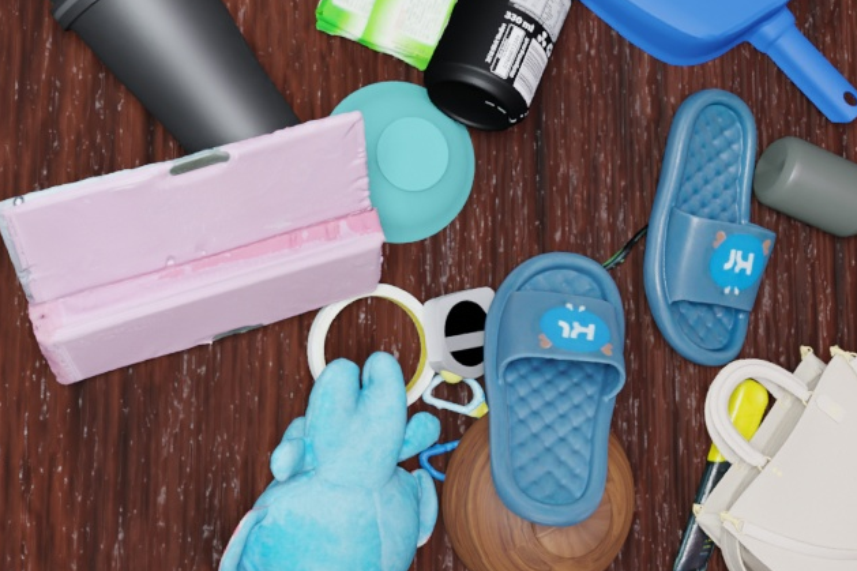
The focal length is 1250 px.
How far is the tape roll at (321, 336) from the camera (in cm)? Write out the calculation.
Endpoints: (306, 346), (428, 346)
True size ≈ 8.9 cm
Size in the image = 428 - 306 = 122 px
Depth = focal length × true size / size in the image = 1250 × 8.9 / 122 = 91.2 cm
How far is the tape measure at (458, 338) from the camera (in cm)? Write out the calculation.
Endpoints: (463, 290), (463, 378)
True size ≈ 6.4 cm
Size in the image = 378 - 290 = 88 px
Depth = focal length × true size / size in the image = 1250 × 6.4 / 88 = 90.9 cm
